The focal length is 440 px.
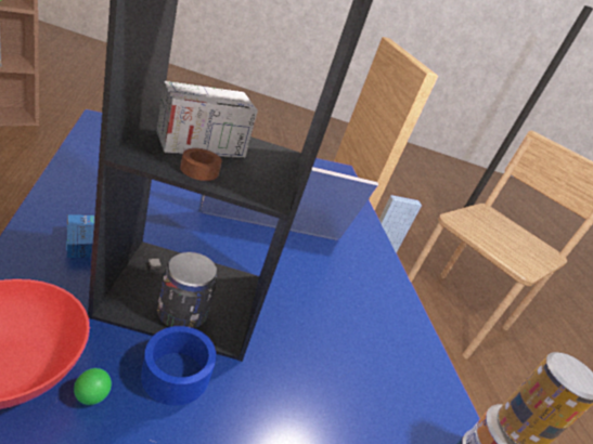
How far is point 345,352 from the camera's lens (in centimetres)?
76.6

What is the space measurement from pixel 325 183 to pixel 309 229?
6.33 inches

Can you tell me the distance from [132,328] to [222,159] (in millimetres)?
294

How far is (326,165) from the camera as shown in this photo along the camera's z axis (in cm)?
138.0

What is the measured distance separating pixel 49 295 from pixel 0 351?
8.8cm

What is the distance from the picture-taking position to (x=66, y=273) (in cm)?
72.3

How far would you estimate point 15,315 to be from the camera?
1.995 ft

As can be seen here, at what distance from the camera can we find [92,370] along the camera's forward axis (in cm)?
55.7

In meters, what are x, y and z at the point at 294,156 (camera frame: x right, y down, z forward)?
(-0.003, -0.102, 0.686)

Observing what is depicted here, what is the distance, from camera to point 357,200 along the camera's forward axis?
92.7 cm

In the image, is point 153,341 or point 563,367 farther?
point 153,341

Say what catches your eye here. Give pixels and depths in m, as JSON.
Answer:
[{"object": "ball", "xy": [92, 386], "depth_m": 0.543}, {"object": "can", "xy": [549, 402], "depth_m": 0.537}, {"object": "box", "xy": [205, 119], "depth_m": 0.571}]

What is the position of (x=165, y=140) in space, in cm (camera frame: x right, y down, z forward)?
(-17.1, -10.7, 57.2)

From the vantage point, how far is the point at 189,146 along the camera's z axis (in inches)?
23.04

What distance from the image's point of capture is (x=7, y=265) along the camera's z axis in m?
0.699

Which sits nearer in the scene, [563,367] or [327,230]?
[563,367]

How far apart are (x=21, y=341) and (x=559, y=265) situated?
1907 mm

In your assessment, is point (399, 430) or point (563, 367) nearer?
point (563, 367)
